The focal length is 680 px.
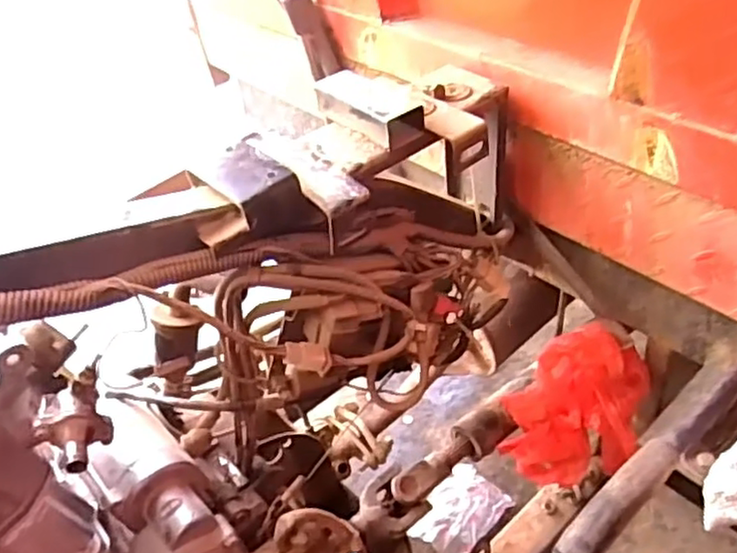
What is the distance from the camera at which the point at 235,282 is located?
0.530 m

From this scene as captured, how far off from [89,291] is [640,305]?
0.531m

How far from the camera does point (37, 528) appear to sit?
0.525 meters

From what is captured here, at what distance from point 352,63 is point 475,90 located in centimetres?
26.2

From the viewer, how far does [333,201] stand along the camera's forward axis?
51.8 centimetres

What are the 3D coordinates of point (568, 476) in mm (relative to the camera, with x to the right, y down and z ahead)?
(203, 203, 680)

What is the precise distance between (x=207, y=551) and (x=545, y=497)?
1.279 ft

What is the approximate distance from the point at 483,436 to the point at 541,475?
75mm

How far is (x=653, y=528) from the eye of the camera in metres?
1.028

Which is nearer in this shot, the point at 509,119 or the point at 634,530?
the point at 509,119

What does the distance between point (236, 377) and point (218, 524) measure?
11.8 cm

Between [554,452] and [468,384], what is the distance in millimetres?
628

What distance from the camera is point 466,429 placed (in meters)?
0.700

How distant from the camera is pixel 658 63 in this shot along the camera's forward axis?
51.1 centimetres

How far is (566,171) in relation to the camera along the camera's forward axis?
2.132 feet

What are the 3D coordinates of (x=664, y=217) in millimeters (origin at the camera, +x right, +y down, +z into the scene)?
(262, -52, 588)

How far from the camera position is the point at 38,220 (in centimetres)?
111.1

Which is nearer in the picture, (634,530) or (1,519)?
(1,519)

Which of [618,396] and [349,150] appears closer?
[349,150]

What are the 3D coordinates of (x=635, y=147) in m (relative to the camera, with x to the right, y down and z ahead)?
(0.229, -0.111, 0.570)

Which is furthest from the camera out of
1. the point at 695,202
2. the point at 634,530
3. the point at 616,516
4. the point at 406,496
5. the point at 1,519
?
the point at 634,530

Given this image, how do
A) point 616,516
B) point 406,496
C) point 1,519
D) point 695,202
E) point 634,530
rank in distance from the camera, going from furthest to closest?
point 634,530 → point 406,496 → point 695,202 → point 1,519 → point 616,516

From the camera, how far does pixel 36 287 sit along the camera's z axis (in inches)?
17.29
